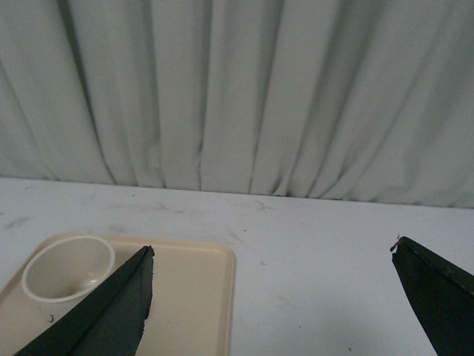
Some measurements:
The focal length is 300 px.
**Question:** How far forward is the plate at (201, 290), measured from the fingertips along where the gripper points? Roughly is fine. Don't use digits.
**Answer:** twenty-one centimetres

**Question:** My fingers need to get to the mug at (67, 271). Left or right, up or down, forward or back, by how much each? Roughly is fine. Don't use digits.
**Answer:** twenty-three centimetres left, twenty-three centimetres down, twenty centimetres forward

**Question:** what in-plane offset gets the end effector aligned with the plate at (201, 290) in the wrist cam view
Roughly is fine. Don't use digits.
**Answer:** six centimetres left, twenty-seven centimetres down

